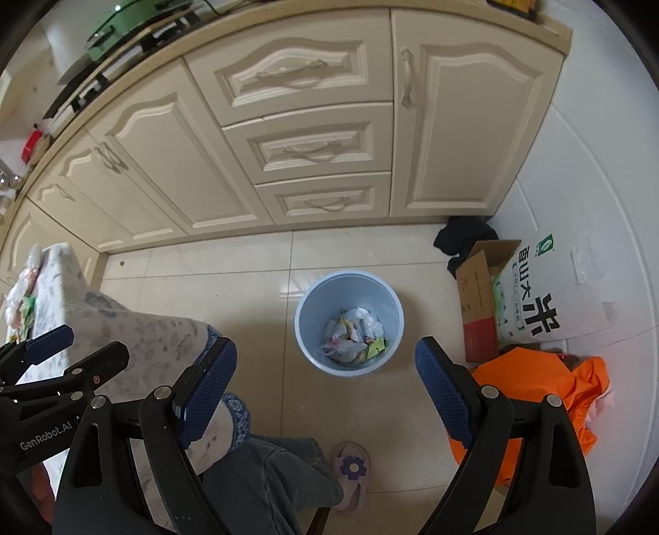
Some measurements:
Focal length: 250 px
What depth does the camera see the spot at (163, 358) at? Give it in centimeters.
Answer: 28.9 cm
Find the distance between the cream cabinets at (288, 135) and the camera. Give it in centimeters.
Answer: 52.3 cm
Checking: how far is the spot at (485, 300) from my camera right now? Give it in centimeters.
Answer: 56.9 cm
